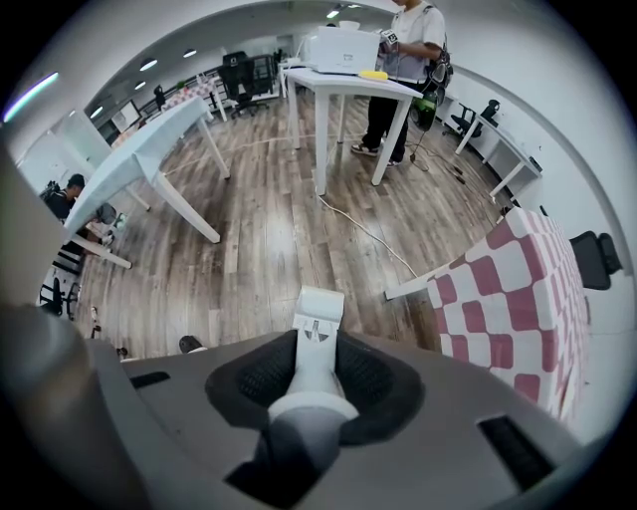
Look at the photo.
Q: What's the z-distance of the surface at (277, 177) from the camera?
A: 1.164 m.
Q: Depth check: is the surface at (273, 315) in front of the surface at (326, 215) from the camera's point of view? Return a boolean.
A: True
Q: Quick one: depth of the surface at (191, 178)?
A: 1.215 m.
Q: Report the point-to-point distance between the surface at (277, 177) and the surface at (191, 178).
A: 1.016 m.
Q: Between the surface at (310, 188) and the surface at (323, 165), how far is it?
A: 0.283 m.
